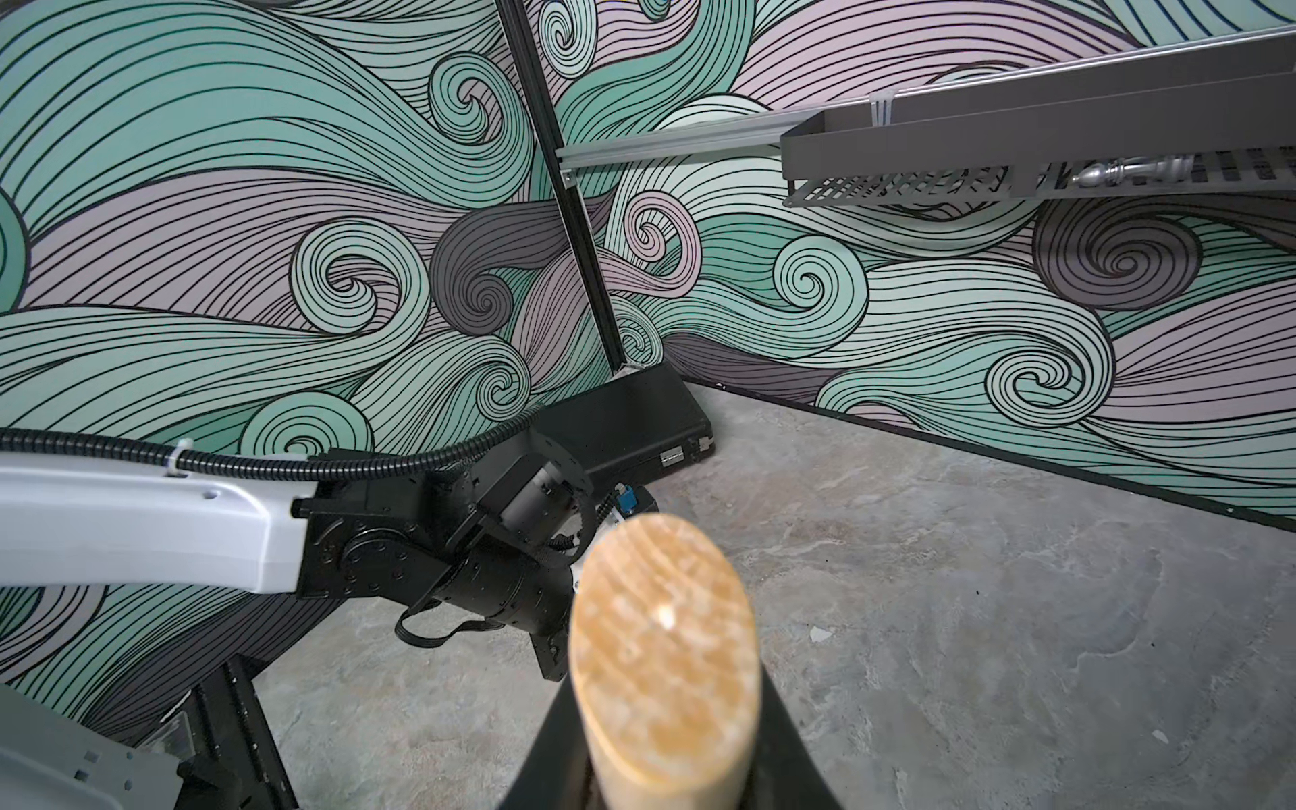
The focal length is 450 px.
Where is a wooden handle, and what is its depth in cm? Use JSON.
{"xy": [699, 656], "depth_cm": 6.7}
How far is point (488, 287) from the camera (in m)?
0.77
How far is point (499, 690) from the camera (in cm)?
48.2
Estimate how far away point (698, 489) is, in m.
0.65
